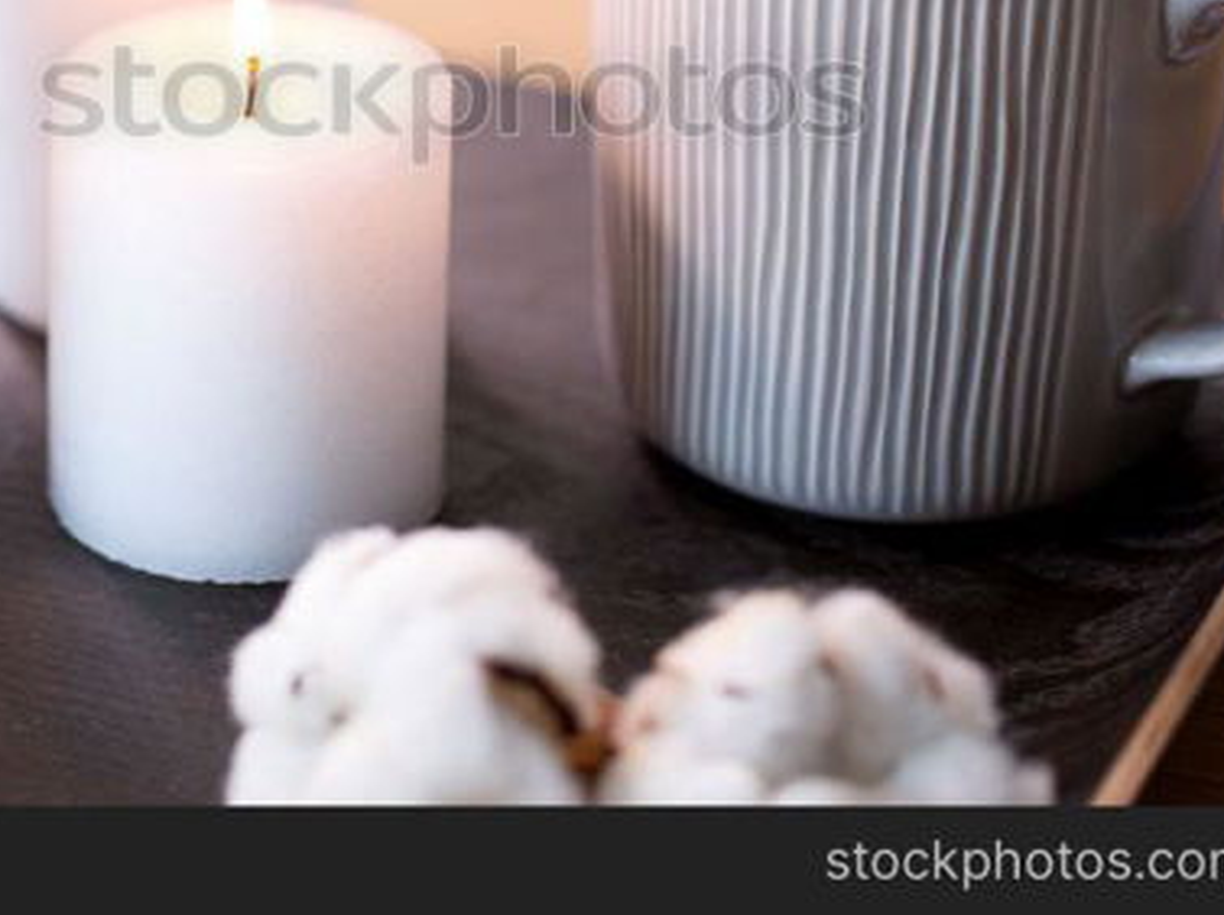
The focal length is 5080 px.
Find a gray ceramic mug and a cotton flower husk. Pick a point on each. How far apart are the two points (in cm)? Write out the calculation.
Gray ceramic mug: pixel (952, 115), depth: about 71.3 cm
Cotton flower husk: pixel (813, 712), depth: about 62.6 cm
Gap in the image plane: about 7.8 cm
Depth gap = 71.3 - 62.6 = 8.7 cm
Distance = sqrt(gap in the image plane^2 + depth gap^2) = sqrt(7.8^2 + 8.7^2) = 11.7 cm
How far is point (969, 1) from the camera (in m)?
0.705
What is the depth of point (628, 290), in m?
0.758
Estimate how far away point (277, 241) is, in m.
0.719
